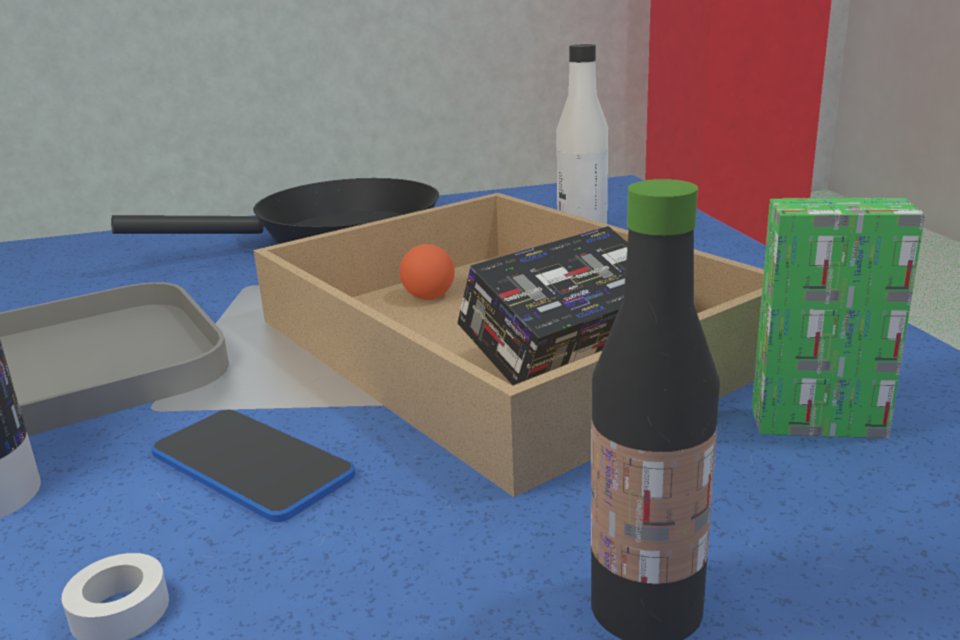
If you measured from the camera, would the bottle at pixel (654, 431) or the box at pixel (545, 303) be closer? the bottle
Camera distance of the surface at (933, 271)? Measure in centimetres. 337.4 cm
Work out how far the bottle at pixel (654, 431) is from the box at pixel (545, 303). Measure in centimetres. 29.6 cm
